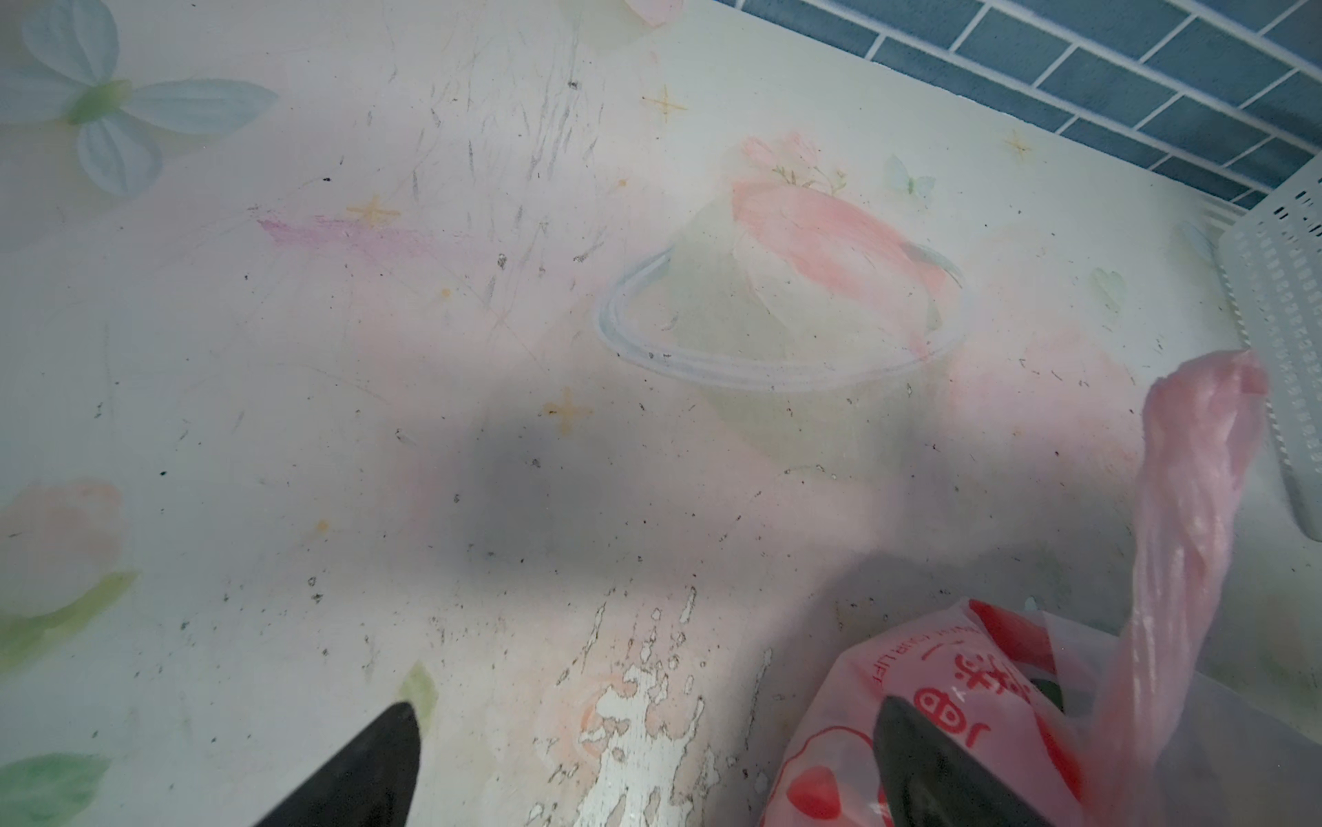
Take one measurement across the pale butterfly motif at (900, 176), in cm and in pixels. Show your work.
Actual size ≈ 4.3 cm
Opposite edges: (883, 168), (931, 192)
Size in pixels = √((931 - 883)² + (192 - 168)²) = 54 px
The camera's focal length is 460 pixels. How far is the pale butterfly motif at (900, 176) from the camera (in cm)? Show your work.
Depth = focal length × actual size / size in pixels = 460 × 4.3 / 54 = 36.6 cm
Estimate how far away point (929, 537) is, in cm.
26.7
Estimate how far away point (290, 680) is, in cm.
17.4
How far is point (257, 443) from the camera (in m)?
0.193
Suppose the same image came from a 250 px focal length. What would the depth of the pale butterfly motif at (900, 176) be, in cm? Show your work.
Depth = focal length × actual size / size in pixels = 250 × 4.3 / 54 = 19.9 cm
